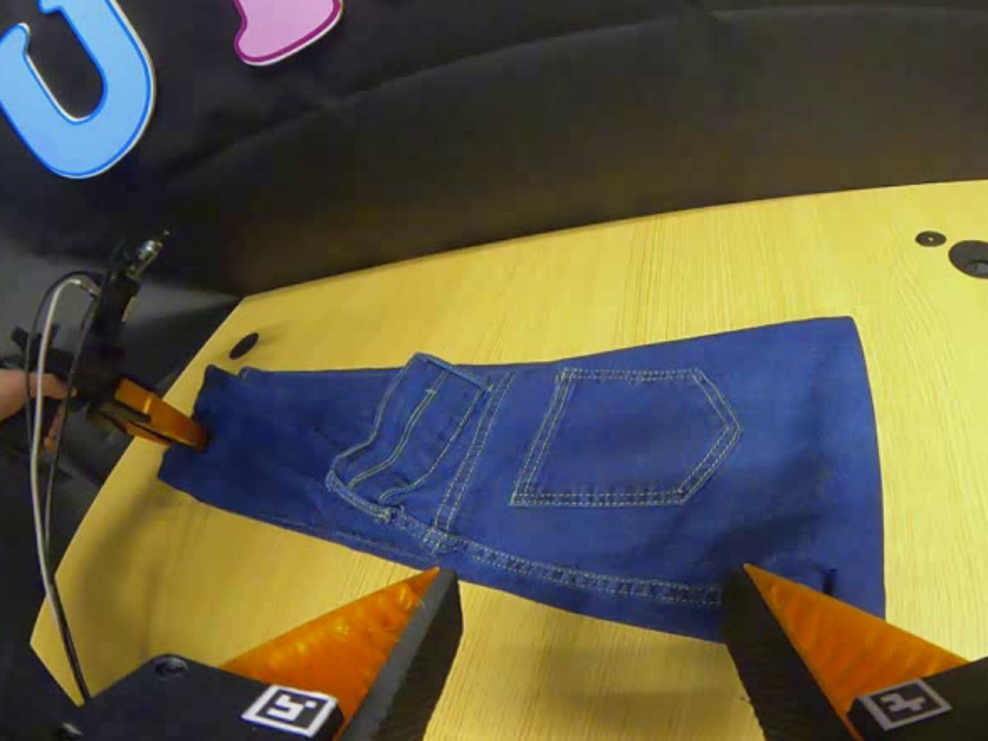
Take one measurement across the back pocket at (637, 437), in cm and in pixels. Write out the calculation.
Physical span: about 13.6 cm
Opposite edges: (533, 437), (738, 437)
Span in pixels = 738 - 533 = 205 px
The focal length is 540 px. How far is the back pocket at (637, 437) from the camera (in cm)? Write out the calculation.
Distance = focal length * physical span / span in pixels = 540 * 13.6 / 205 = 35.8 cm
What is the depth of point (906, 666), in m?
0.075
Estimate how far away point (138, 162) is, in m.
0.444
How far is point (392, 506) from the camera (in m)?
0.343
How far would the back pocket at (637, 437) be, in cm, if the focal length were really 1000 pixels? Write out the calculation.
Distance = focal length * physical span / span in pixels = 1000 * 13.6 / 205 = 66.3 cm
